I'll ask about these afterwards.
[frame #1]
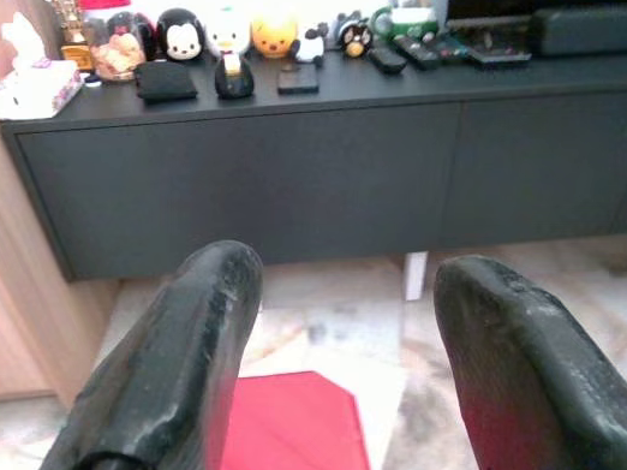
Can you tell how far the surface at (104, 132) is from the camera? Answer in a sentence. The surface at (104, 132) sits about 81.8 centimeters away.
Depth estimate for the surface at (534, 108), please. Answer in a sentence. It's 87.8 centimeters away.
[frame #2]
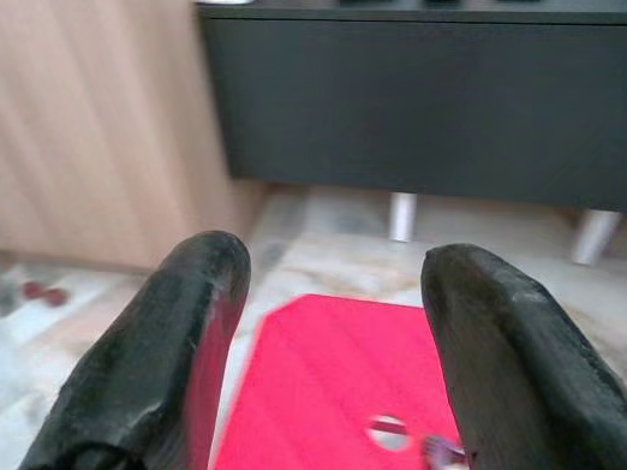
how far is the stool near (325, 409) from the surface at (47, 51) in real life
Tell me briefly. 65.3 centimeters or so.
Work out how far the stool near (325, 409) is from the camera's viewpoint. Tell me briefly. Looks like 38.5 centimeters.
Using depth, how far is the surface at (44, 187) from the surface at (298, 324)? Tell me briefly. Around 69.2 centimeters.
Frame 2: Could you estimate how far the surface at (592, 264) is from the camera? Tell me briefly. Approximately 108.4 centimeters.
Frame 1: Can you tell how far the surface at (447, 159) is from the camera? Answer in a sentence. Its depth is about 91.6 centimeters.
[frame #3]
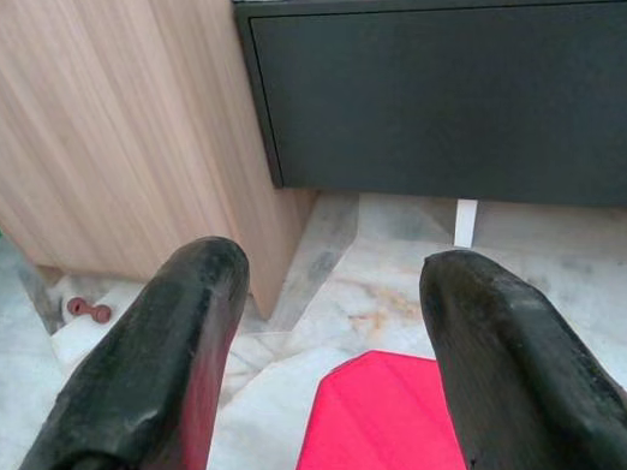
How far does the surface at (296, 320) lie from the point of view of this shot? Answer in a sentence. It's 98.0 centimeters away.
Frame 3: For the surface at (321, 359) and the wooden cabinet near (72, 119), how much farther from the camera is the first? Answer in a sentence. The gap is 19.0 centimeters.
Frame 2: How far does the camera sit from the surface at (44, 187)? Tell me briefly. 90.1 centimeters, roughly.
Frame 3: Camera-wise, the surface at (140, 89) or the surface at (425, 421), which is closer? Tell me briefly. The surface at (425, 421), I think.
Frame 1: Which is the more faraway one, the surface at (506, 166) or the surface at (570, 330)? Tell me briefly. the surface at (506, 166)
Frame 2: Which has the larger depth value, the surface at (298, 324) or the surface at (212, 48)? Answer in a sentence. The surface at (212, 48) is deeper.
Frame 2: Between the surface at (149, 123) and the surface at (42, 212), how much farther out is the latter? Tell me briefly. Just about 19.6 centimeters.
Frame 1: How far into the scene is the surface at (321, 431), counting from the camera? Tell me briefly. Close to 43.8 centimeters.
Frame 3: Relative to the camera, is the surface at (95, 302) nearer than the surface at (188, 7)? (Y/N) N.
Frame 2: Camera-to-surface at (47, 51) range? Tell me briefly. 69.8 centimeters.
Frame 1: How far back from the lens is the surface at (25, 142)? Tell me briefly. Approximately 80.6 centimeters.
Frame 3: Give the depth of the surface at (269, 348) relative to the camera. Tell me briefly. Around 93.9 centimeters.
